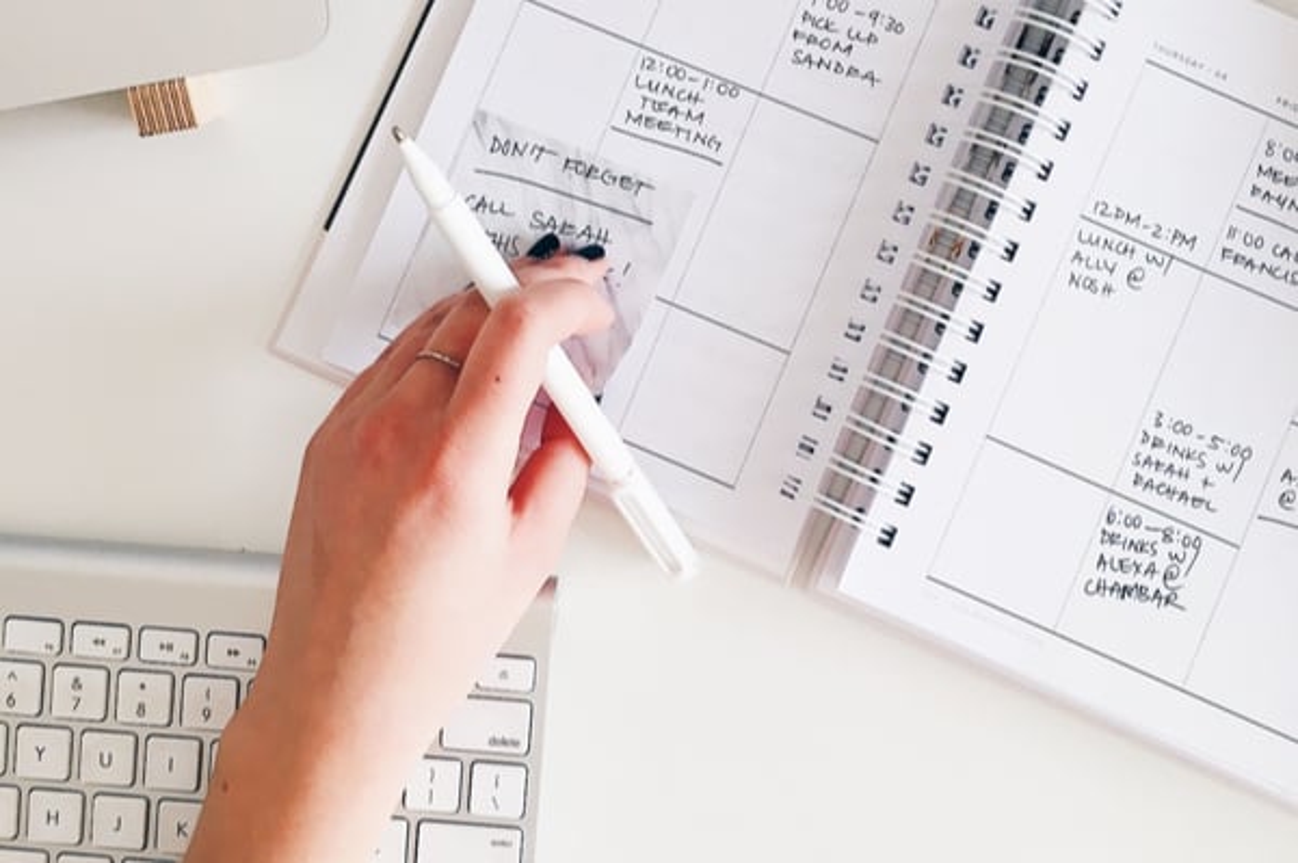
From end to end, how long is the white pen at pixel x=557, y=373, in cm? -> The longest visible dimension of the white pen at pixel x=557, y=373 is 14.6 cm.
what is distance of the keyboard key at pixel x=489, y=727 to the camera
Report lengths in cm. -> The keyboard key at pixel x=489, y=727 lies at roughly 70.1 cm from the camera.
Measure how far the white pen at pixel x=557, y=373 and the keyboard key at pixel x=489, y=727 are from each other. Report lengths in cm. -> distance from the white pen at pixel x=557, y=373 to the keyboard key at pixel x=489, y=727 is roughly 10.6 cm
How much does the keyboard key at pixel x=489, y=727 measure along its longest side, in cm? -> Based on the photo, the length of the keyboard key at pixel x=489, y=727 is estimated at 2.5 cm.
